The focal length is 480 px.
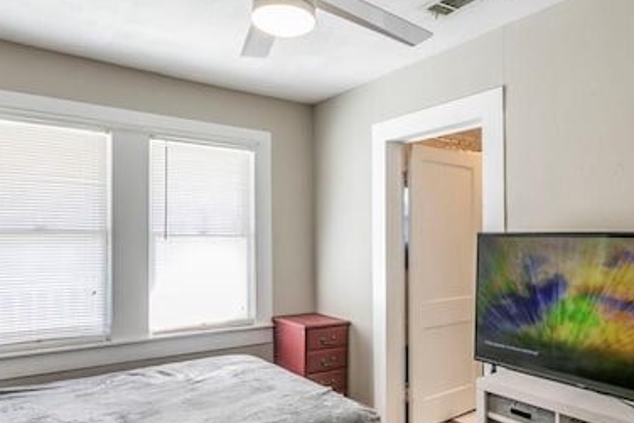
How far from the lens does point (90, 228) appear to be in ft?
10.7

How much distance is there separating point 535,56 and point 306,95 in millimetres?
1935

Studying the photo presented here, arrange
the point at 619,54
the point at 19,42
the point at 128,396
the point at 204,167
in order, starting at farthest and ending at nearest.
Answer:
the point at 204,167
the point at 19,42
the point at 128,396
the point at 619,54

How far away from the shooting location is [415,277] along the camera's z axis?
3.42m

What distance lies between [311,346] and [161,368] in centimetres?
104

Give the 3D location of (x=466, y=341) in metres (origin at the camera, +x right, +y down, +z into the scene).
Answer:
(1.20, 1.04, 3.71)

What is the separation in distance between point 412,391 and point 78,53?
125 inches

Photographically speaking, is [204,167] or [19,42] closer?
[19,42]

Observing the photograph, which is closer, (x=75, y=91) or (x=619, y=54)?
(x=619, y=54)

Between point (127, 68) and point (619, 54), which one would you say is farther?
point (127, 68)

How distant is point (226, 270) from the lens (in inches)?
149

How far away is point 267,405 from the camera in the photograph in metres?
2.35

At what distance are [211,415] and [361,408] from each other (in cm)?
71

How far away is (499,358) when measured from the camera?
2.21m

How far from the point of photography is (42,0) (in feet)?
8.22

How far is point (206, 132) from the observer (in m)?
3.69

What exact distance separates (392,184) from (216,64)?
1434 millimetres

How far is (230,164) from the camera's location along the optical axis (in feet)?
12.6

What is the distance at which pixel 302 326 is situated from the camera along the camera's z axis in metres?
3.55

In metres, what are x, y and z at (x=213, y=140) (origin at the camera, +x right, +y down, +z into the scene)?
(-0.76, -0.53, 3.72)

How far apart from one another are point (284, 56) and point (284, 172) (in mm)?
1156

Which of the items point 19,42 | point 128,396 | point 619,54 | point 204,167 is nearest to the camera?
point 619,54

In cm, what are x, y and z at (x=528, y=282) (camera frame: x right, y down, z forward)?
(97, 32, 210)
